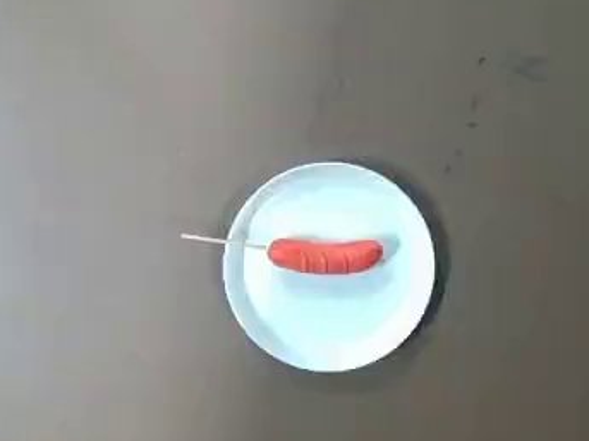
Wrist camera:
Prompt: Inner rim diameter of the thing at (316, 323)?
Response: 0.173 meters.

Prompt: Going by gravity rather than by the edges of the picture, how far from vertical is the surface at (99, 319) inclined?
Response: 90 deg.

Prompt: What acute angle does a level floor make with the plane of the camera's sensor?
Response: 2 deg.

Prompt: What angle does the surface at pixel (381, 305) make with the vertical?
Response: 86 deg.

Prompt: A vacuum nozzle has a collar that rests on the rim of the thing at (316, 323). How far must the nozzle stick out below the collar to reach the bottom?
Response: 0.013 meters.

